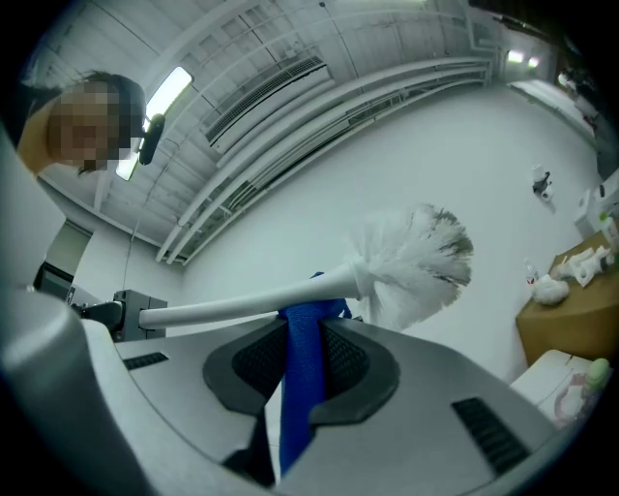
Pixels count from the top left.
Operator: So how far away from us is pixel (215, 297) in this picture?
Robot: 1354 millimetres
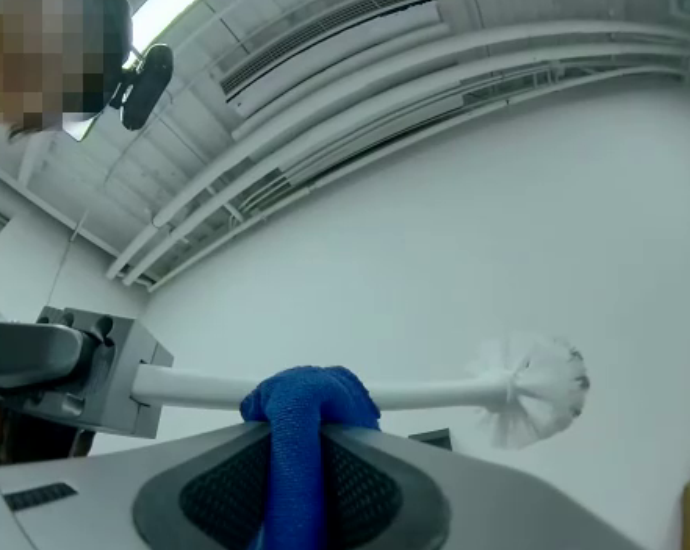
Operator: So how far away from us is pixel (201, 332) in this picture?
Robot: 1301 millimetres
